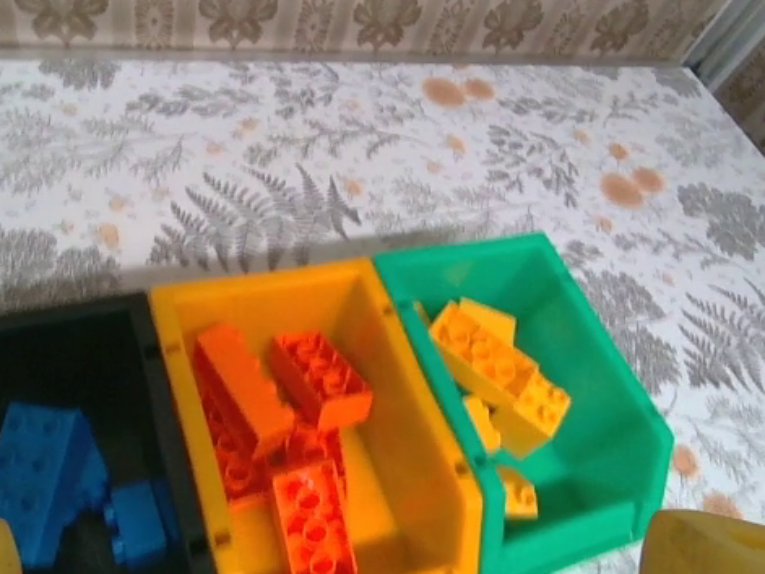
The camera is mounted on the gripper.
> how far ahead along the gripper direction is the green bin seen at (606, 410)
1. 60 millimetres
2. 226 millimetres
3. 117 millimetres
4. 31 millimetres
2.
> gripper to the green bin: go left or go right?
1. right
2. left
1.
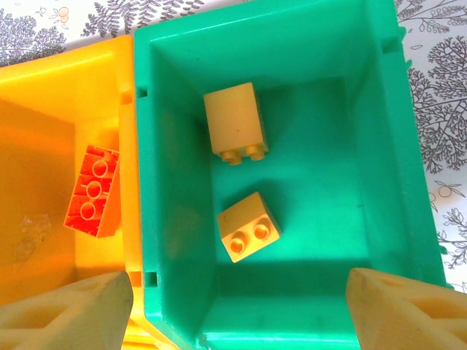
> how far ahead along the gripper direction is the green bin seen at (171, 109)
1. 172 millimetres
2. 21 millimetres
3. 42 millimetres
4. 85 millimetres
4.
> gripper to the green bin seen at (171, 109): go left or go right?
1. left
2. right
1.
